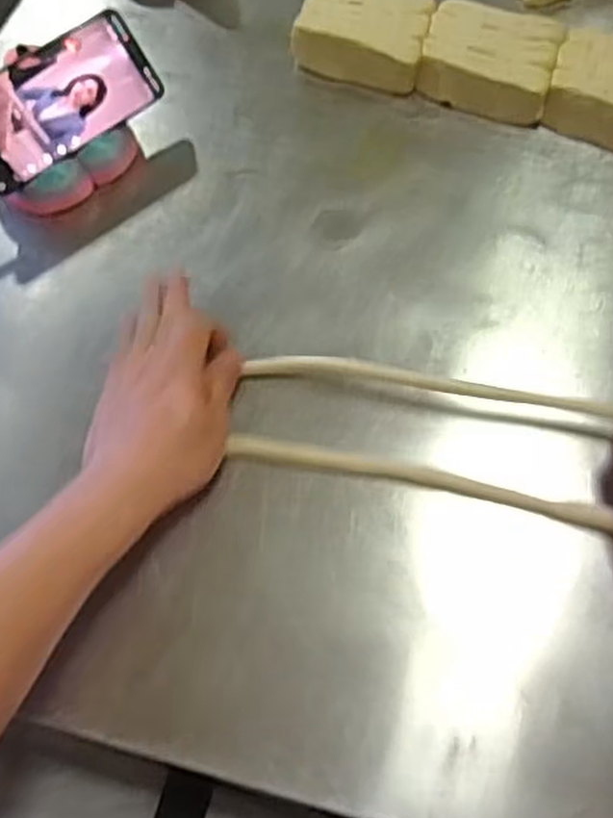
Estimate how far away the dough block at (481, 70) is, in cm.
66.2
